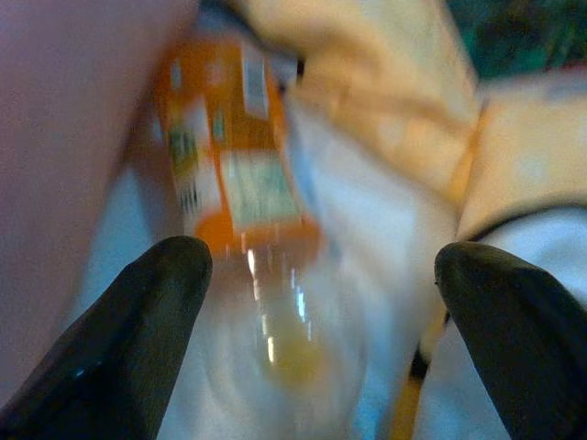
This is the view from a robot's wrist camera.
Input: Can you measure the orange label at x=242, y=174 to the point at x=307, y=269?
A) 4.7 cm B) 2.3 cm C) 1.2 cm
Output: A
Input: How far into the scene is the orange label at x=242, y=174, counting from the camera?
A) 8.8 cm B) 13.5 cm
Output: B
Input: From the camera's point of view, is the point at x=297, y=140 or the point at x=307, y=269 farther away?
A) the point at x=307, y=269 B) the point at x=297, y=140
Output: B
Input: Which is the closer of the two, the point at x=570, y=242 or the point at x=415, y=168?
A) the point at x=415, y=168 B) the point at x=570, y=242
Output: B
